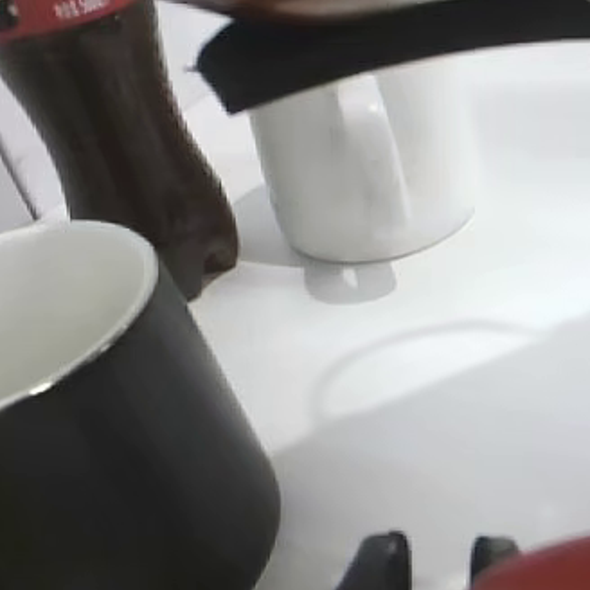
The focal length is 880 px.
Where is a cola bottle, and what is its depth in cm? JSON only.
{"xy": [105, 123], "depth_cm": 31.7}
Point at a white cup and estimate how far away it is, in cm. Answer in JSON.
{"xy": [366, 160], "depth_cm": 31.5}
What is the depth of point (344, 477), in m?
0.261
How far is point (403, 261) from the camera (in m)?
0.351
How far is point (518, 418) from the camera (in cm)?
26.6
